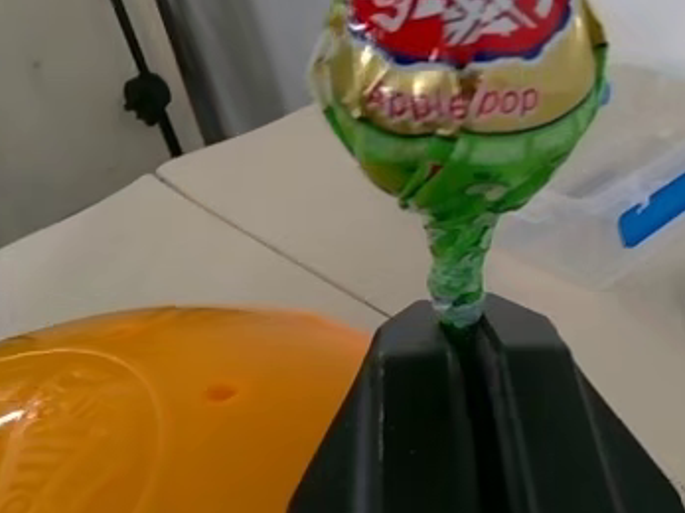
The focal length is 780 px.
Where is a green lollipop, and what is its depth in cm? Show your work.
Location: (460, 66)
Opposite edges: (318, 39), (552, 176)
Span in the image = √((552 - 318)² + (176 - 39)²) = 271 px
Physical span ≈ 2.7 cm
Depth = focal length × physical span / span in the image = 780 × 2.7 / 271 = 7.8 cm
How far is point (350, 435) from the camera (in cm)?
6.9
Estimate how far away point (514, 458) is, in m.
0.066
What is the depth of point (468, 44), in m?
0.072
